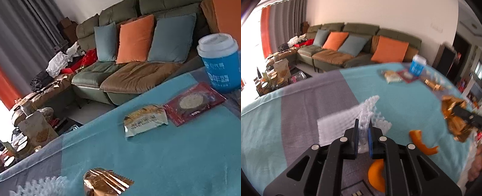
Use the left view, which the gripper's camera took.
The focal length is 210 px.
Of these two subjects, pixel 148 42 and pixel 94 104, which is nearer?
pixel 148 42

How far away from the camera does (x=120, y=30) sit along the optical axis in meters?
1.994

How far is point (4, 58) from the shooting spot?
10.929 feet

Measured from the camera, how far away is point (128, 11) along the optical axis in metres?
2.024

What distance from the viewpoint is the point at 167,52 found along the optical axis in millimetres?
1494

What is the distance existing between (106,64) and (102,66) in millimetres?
67

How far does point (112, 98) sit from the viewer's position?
1774mm

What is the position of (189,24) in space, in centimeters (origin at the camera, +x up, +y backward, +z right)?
(52.6, -136.0, 46.4)

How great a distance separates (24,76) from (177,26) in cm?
296.1

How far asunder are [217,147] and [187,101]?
0.339 feet

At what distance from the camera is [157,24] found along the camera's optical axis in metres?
1.608

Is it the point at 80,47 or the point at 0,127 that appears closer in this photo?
the point at 80,47

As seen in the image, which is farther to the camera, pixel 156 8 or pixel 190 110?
pixel 156 8

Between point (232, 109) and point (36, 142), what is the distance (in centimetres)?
106.0

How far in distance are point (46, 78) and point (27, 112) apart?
1.264 m

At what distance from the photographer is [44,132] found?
1131 millimetres

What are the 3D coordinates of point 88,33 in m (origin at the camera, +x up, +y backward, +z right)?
(0.886, -2.801, -0.414)

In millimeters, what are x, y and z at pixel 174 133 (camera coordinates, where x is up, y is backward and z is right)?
(-42, -258, 67)

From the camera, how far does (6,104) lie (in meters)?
3.397

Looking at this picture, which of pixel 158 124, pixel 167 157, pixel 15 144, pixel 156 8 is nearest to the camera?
pixel 167 157

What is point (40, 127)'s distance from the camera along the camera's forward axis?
1.127m

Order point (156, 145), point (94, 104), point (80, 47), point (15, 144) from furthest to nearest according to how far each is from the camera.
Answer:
point (80, 47)
point (94, 104)
point (15, 144)
point (156, 145)

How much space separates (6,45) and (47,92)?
1.733 metres
